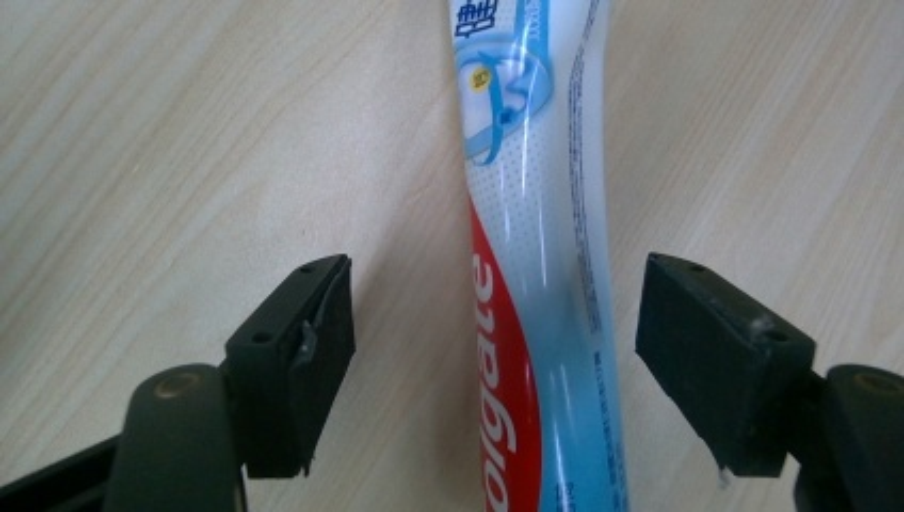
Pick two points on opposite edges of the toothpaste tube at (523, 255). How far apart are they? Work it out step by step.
Actual size ≈ 3.2 cm
Edge pixels: (474, 257), (607, 252)
Size in the image = √((607 − 474)² + (257 − 252)²) = 133 px
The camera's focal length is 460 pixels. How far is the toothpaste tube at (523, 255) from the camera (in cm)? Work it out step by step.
Depth = focal length × actual size / size in the image = 460 × 3.2 / 133 = 11.1 cm
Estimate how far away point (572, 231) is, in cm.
10.5
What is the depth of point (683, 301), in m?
0.085
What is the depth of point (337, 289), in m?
0.090
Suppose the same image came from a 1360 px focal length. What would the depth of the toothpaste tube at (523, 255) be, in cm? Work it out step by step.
Depth = focal length × actual size / size in the image = 1360 × 3.2 / 133 = 32.7 cm
